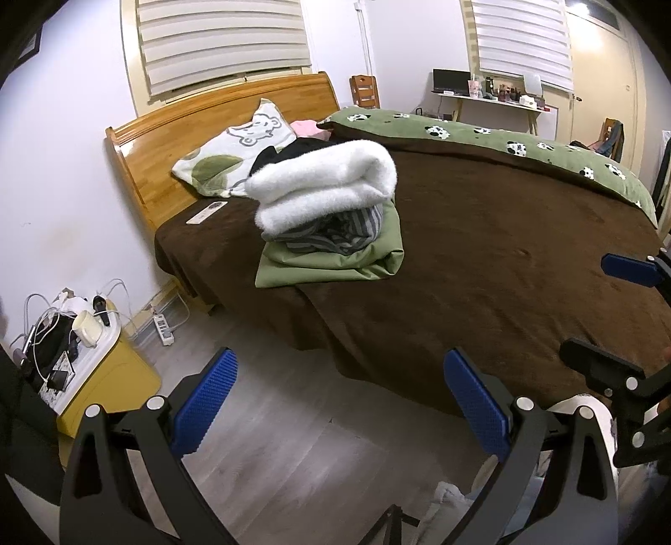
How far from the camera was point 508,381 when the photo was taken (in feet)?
0.895

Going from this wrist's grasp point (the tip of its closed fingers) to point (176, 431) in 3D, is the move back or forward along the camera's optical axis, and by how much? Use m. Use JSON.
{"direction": "back", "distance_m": 0.070}

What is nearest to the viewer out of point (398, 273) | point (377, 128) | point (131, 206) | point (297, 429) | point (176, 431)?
point (176, 431)

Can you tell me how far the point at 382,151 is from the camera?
1.115 ft

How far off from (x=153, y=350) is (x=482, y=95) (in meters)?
2.839

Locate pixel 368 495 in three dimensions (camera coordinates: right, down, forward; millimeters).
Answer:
(75, 539, 470)

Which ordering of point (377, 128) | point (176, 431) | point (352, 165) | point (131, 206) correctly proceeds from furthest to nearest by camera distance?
point (377, 128) → point (131, 206) → point (352, 165) → point (176, 431)

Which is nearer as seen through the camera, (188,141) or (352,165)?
(352,165)

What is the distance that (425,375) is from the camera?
34.9 cm

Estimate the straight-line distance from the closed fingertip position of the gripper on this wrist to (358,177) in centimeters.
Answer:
28.7

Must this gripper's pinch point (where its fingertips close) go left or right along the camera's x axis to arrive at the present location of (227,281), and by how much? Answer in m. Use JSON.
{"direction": "left", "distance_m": 0.268}

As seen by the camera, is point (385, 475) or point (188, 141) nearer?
point (385, 475)

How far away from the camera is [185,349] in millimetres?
904

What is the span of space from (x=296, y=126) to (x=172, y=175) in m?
0.717

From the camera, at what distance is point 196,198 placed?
0.932 meters

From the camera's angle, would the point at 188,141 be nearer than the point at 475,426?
No

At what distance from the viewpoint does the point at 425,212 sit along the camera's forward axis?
0.609m

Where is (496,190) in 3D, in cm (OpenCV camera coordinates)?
(50.5, -28.2, 67.7)

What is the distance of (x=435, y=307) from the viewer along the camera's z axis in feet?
1.251

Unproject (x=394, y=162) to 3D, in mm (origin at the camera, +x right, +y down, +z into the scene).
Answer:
(225, -461, 940)

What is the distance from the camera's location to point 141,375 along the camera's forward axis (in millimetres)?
710

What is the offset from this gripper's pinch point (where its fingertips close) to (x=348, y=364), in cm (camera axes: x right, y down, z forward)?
(2.0, 13.2, 35.0)

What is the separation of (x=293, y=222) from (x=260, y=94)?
1.121m

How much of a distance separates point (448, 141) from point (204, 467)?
4.971 feet

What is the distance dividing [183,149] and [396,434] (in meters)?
1.241

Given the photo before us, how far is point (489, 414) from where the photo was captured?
68 mm

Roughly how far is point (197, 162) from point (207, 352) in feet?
2.463
